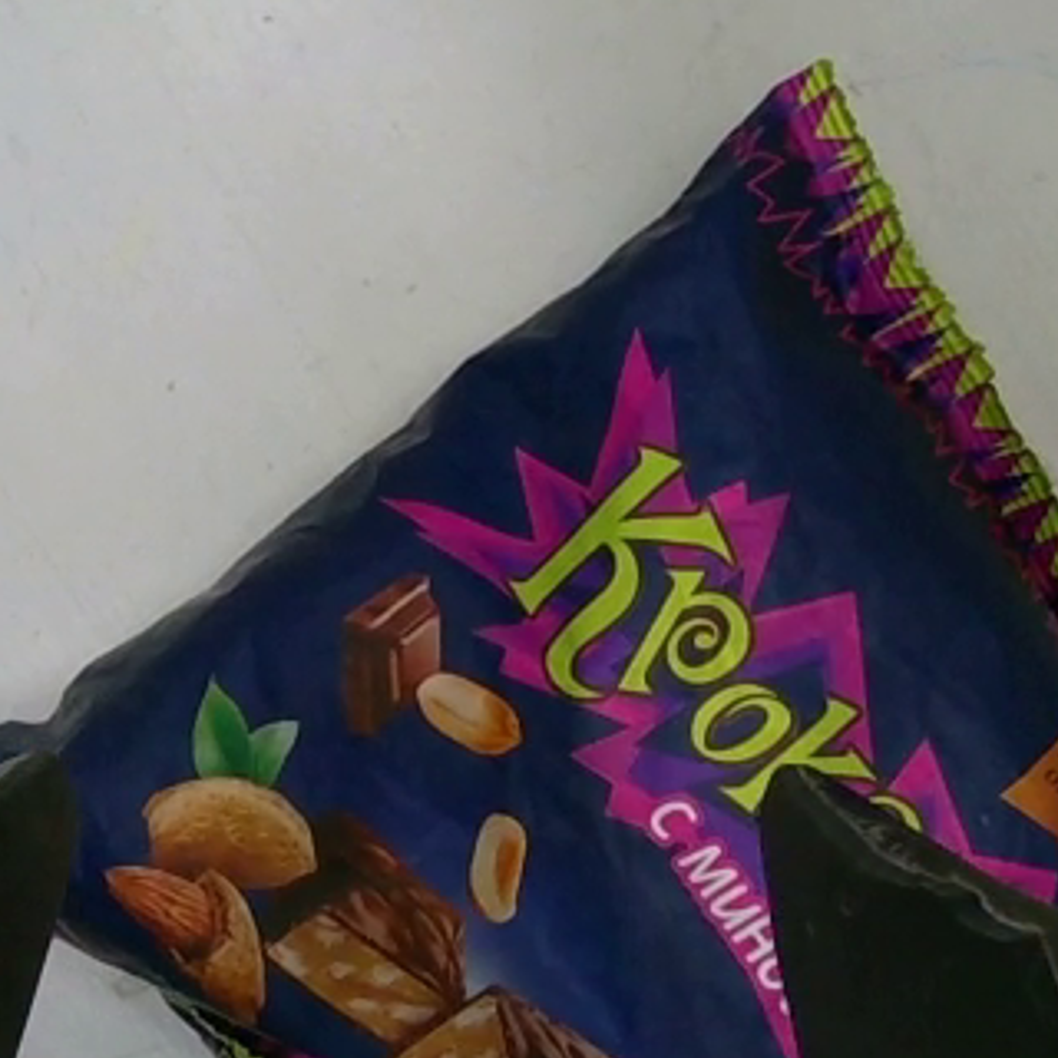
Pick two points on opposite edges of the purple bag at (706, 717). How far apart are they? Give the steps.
True span ≈ 19.7 cm
Endpoints: (206, 1033), (1056, 497)
Span in pixels = √((1056 − 206)² + (1033 − 497)²) = 1005 px
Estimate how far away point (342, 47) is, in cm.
29.1
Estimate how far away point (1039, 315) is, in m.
0.28
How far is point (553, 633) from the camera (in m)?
0.22
